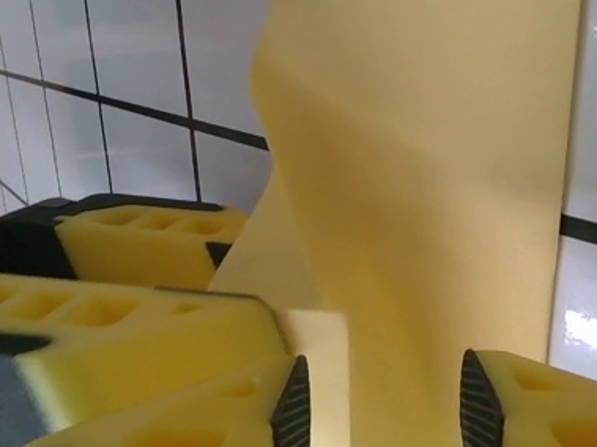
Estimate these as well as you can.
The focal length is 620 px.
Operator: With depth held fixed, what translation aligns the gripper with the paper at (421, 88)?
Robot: 0.3 inches to the right; 1.0 inches up.
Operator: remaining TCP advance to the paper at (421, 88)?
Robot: 2.2 inches.
